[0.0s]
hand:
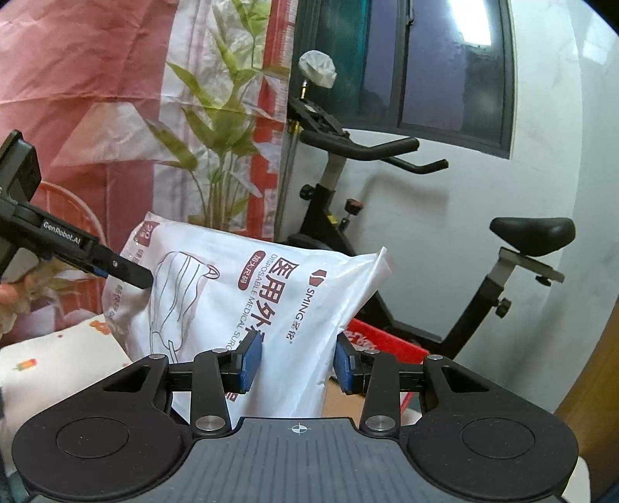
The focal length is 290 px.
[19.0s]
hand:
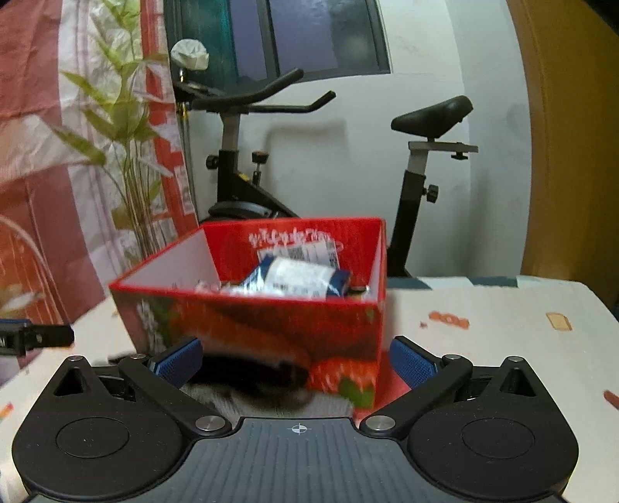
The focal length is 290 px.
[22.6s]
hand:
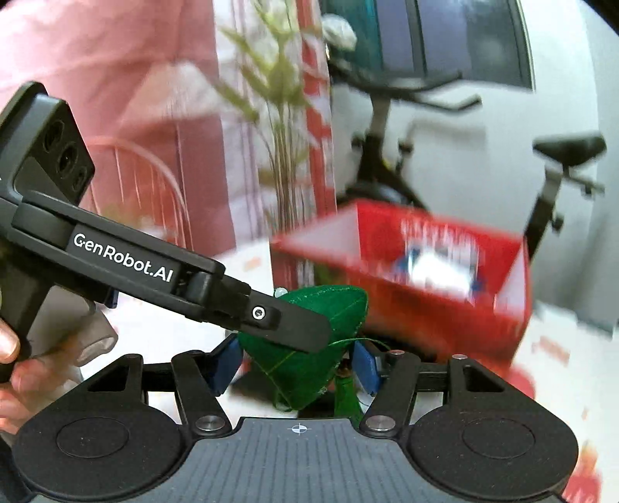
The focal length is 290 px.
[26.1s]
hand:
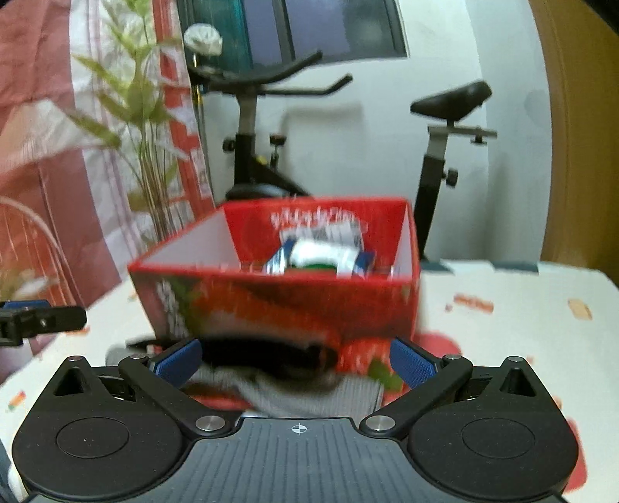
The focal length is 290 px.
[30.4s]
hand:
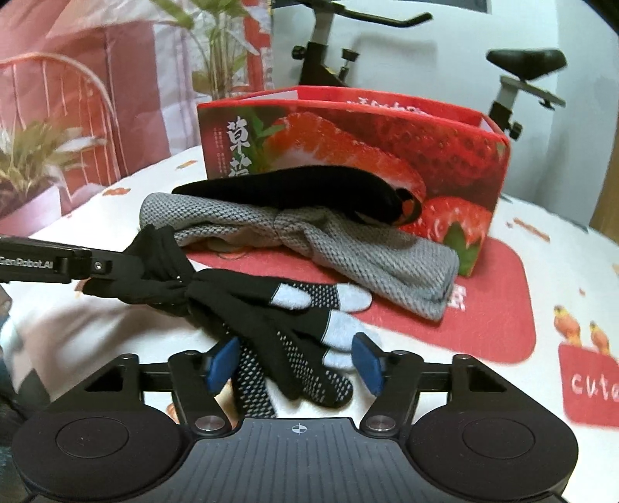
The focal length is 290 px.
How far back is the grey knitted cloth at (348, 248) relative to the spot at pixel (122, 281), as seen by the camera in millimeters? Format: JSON {"answer_mm": 54}
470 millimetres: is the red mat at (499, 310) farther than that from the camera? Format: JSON {"answer": false}
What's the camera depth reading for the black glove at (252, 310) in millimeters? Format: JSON {"answer_mm": 164}
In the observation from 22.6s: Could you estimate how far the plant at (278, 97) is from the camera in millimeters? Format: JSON {"answer_mm": 623}
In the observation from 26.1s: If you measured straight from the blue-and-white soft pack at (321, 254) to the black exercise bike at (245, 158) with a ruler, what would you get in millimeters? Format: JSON {"answer_mm": 614}
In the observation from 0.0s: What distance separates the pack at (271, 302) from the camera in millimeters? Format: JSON {"answer_mm": 158}
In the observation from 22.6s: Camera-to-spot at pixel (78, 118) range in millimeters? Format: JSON {"answer_mm": 318}
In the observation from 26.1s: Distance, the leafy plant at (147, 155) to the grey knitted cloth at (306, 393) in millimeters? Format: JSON {"answer_mm": 637}
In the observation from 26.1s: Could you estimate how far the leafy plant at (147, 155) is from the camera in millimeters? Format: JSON {"answer_mm": 586}
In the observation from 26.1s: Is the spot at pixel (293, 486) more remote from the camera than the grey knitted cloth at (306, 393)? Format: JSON {"answer": false}
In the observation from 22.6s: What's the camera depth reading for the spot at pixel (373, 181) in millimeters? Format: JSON {"answer_mm": 913}
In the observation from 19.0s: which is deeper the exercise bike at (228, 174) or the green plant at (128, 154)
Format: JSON {"answer": "exercise bike"}
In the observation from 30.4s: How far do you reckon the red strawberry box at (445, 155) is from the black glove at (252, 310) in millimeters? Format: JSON {"answer_mm": 171}
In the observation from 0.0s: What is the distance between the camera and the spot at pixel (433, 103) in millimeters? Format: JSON {"answer_mm": 940}
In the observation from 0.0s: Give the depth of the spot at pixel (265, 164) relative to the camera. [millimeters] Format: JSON {"answer_mm": 760}
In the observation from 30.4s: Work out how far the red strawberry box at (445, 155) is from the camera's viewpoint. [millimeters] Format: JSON {"answer_mm": 177}
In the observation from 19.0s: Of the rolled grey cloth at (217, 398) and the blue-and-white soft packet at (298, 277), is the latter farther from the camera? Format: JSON {"answer": true}
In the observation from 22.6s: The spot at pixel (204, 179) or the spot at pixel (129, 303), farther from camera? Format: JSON {"answer": "spot at pixel (204, 179)"}
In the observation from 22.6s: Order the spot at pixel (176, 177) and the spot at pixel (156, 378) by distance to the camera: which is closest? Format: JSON {"answer": "spot at pixel (156, 378)"}
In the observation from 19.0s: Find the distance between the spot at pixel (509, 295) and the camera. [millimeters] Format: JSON {"answer_mm": 374}
